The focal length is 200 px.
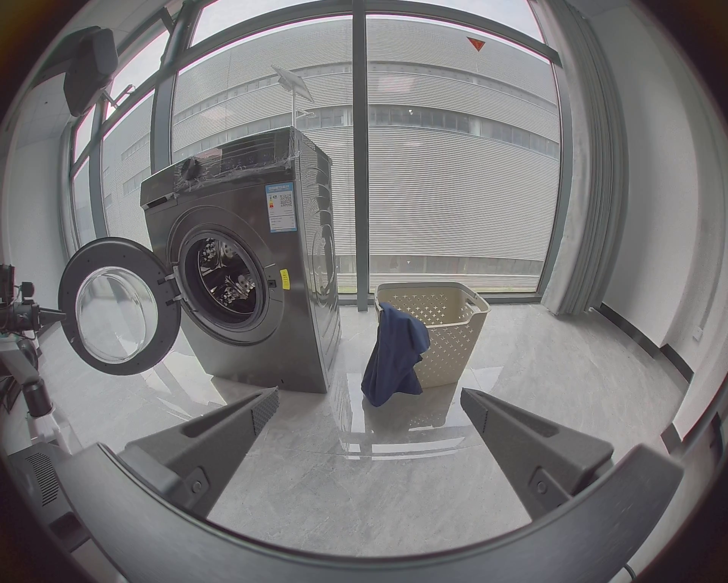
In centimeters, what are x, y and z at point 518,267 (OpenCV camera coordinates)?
(119.9, -18.1, 128.2)

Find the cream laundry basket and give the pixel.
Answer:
(447, 323)

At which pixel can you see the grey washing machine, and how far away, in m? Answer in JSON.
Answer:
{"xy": [243, 249], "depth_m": 0.460}

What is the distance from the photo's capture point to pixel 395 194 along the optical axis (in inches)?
43.65

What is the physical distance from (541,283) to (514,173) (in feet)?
3.012

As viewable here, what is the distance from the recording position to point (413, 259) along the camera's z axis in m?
1.280

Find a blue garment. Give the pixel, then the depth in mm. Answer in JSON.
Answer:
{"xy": [391, 354], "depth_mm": 538}

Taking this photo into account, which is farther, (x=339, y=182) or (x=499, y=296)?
(x=499, y=296)

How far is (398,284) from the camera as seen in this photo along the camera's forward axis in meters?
0.779

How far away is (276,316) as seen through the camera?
1.777 ft

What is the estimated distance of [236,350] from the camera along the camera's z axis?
616mm

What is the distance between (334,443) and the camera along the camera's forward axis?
52.2 centimetres

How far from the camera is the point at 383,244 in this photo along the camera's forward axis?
1241mm

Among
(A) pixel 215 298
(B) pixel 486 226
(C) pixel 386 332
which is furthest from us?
(B) pixel 486 226

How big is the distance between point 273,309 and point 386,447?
1.793ft

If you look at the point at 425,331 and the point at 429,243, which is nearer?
the point at 425,331

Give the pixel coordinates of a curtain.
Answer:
(599, 198)

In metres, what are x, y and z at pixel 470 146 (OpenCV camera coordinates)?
(0.650, -0.886, 0.951)

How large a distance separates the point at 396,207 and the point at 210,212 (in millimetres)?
991

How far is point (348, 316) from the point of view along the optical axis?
1216 mm

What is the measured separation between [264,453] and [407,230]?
1.301 m
